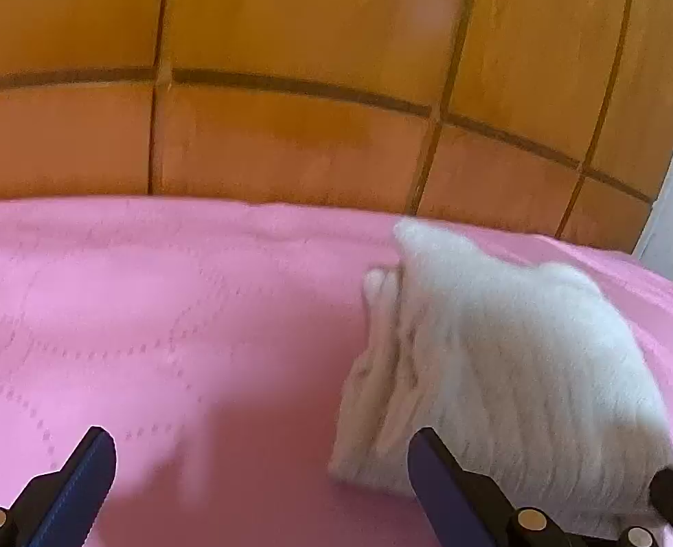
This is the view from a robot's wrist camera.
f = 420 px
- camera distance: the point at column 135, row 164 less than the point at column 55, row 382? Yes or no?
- No
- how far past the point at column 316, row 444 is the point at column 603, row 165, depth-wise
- 22.1in
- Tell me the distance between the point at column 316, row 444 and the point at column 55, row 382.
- 6.7in
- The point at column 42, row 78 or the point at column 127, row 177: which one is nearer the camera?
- The point at column 42, row 78
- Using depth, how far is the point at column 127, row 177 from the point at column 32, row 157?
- 5.3in
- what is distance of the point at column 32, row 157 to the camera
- 16.8in
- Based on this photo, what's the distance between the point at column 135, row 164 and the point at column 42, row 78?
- 6.9in
